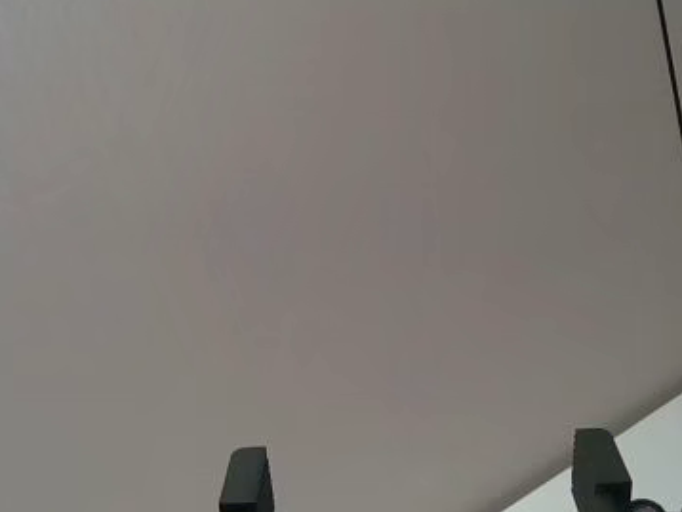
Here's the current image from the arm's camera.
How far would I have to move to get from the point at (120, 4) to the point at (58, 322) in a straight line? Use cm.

14.1 cm

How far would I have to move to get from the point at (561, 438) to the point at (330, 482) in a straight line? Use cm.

15.6 cm

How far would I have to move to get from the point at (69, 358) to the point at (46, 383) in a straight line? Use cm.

1.4 cm

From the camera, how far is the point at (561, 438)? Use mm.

470 mm

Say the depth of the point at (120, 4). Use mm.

321 mm

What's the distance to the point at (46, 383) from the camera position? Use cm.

34.1 cm

